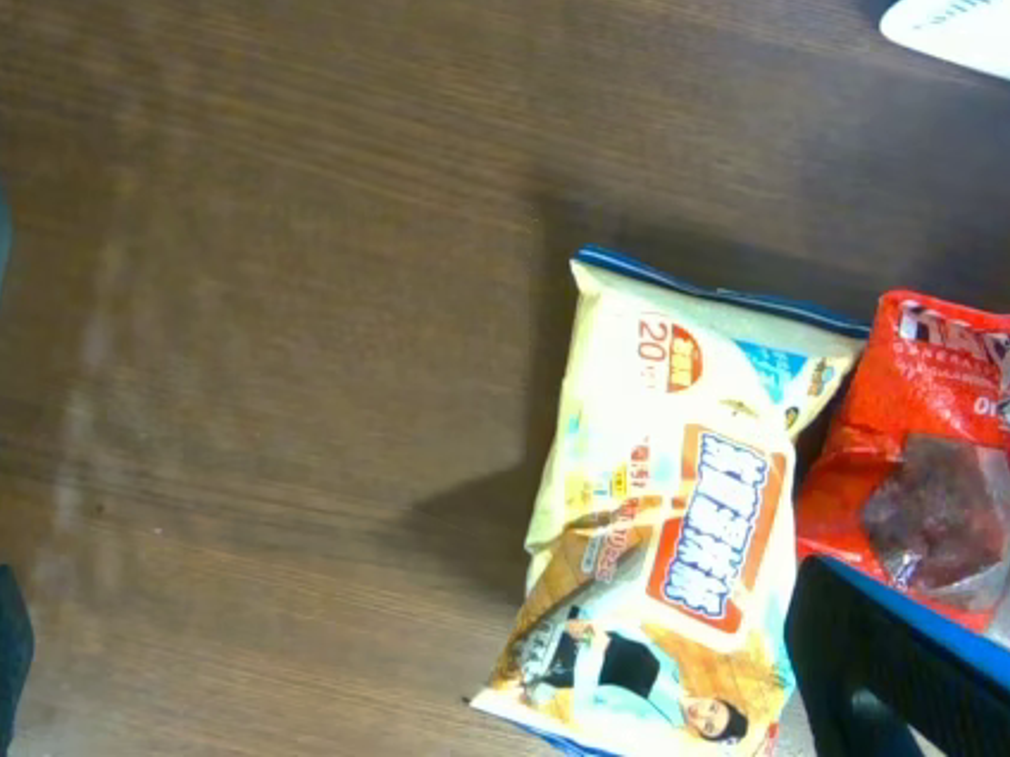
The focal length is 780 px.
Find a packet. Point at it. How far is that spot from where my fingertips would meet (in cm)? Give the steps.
Where the fingertips would meet: pixel (407, 603), depth ≈ 9.5 cm
Packet: pixel (641, 665), depth ≈ 31.3 cm
Forward = object depth - fingertip depth = 31.3 - 9.5 = 21.8 cm
Right of the fingertips ≈ 9.3 cm
Down from the fingertips ≈ 10.3 cm
Distance = sqrt(forward^2 + right^2 + down^2) = sqrt(21.8^2 + 9.3^2 + 10.3^2) = 25.8 cm
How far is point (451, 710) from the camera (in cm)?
36.7
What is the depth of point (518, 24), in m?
0.34
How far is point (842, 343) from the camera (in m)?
0.33
